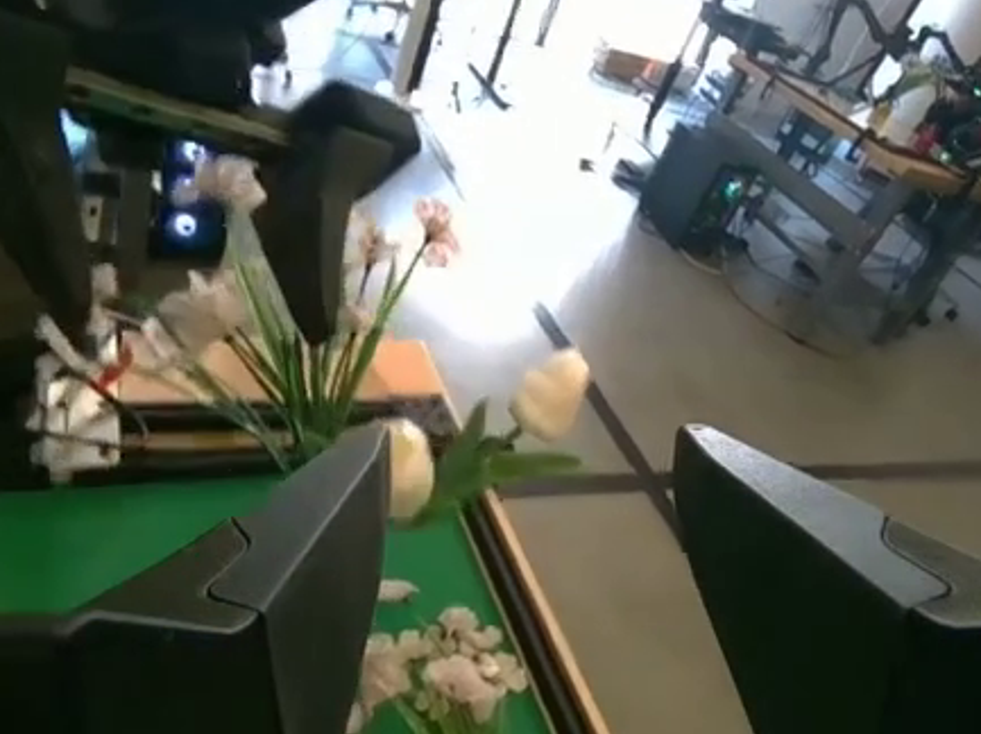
To be level with the flower near column 547, row 399, the gripper must still advance 20 centimeters.
